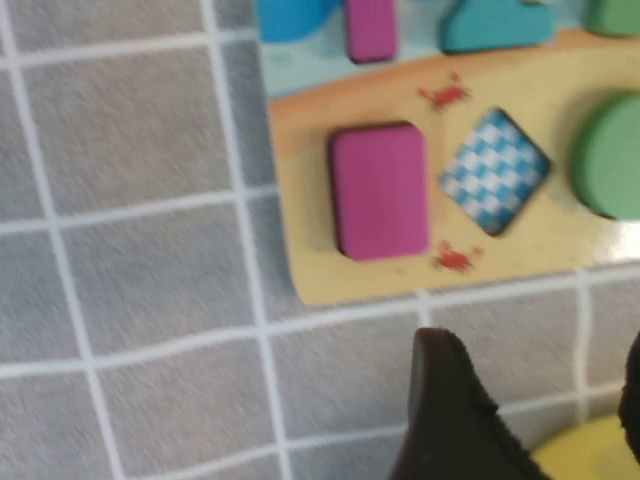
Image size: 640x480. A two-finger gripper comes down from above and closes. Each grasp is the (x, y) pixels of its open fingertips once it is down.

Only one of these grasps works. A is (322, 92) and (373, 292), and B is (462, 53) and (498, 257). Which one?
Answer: A

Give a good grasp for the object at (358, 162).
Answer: [[288, 197], [462, 185]]

